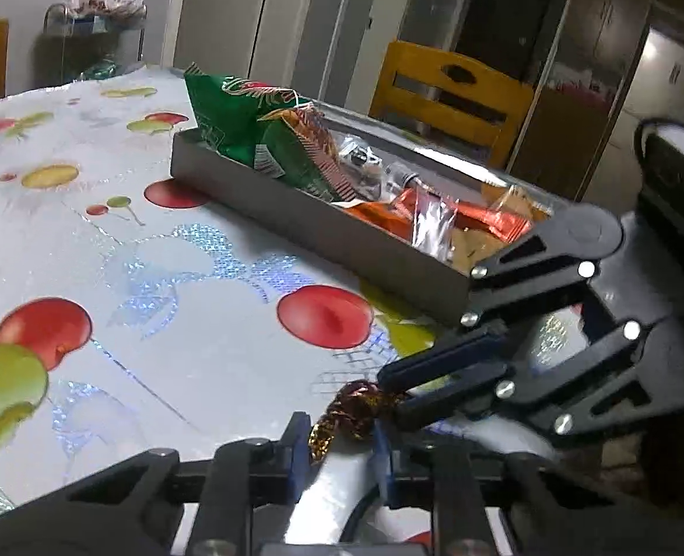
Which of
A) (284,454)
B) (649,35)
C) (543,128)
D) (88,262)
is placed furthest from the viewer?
(543,128)

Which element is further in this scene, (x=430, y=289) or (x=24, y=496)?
(x=430, y=289)

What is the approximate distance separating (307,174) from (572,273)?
193 mm

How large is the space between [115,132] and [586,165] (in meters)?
3.442

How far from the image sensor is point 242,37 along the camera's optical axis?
2277mm

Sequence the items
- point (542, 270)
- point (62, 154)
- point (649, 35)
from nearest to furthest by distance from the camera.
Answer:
point (542, 270) → point (62, 154) → point (649, 35)

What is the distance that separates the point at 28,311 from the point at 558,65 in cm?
382.1

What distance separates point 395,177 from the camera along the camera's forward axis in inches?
15.71

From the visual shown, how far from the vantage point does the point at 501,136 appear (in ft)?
3.457

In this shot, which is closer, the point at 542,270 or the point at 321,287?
the point at 542,270

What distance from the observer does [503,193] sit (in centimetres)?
34.3

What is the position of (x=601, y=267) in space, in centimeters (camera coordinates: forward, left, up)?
(18.1, -12.4, 0.8)

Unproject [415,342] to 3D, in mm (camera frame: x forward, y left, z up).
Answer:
(236, -41, -36)

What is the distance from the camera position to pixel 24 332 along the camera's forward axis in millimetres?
171

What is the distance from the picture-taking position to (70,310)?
0.192 meters

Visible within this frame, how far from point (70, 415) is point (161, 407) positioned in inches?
1.60

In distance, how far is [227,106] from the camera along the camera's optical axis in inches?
11.30

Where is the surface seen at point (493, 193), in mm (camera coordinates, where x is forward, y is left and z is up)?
(365, -134, 77)

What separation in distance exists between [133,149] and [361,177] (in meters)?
0.223

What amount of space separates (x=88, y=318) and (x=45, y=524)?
0.163 metres

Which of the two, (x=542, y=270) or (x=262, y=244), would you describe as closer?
(x=542, y=270)

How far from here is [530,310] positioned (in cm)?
19.0

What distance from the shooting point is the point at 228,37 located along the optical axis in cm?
230.4
